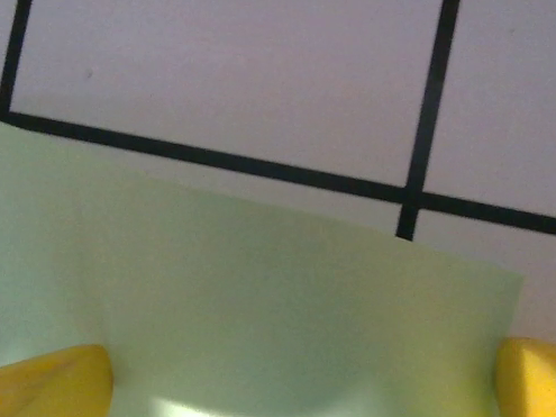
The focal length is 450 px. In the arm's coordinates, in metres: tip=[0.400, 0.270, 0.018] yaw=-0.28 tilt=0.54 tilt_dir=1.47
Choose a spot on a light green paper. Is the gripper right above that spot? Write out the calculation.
Light green paper: pixel (273, 337)
Going straight down, the gripper lands at: (301, 359)
Error right in the image ≈ -0.006 m
Error up in the image ≈ 0.004 m
Image right, in the arm's axes = (cos(yaw), sin(yaw)) = (cos(-0.28), sin(-0.28)) = (0.961, -0.276)
Image up, in the arm's axes = (-sin(yaw), cos(yaw)) = (0.276, 0.961)
Move = error right × image right + error up × image up = -0.006 × (0.961, -0.276) + 0.004 × (0.276, 0.961) = (-0.005, 0.005) m
New position = tip + move = (0.400, 0.270) + (-0.005, 0.005) = (0.395, 0.275) m
Length of the move = √((-0.005)² + 0.005²) = 0.007 m
Lined up (within 0.02 m)? 0.007 < 0.02, so yes
